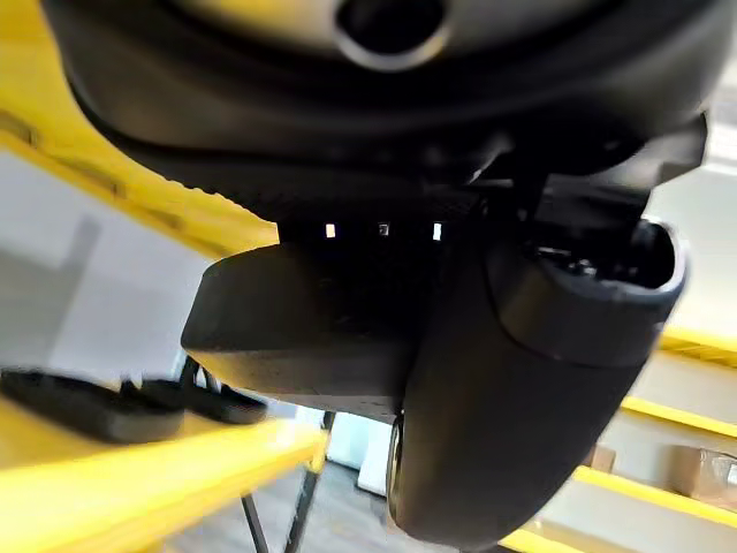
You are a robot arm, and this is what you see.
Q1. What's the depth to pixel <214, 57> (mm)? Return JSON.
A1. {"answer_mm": 63}

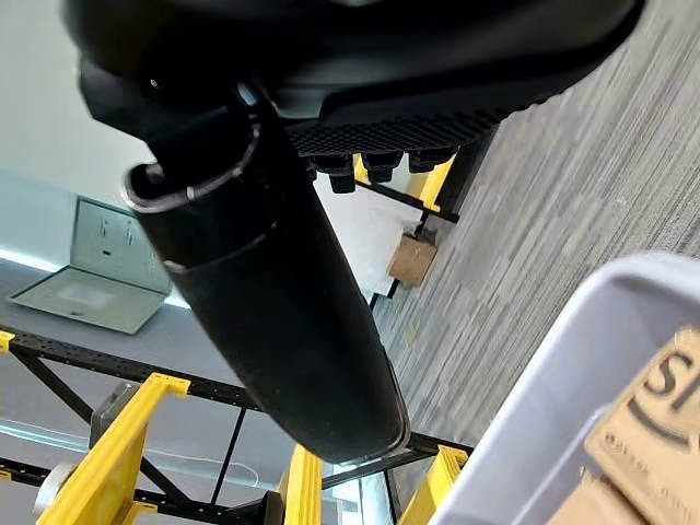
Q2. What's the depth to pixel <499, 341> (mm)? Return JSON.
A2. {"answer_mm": 1273}

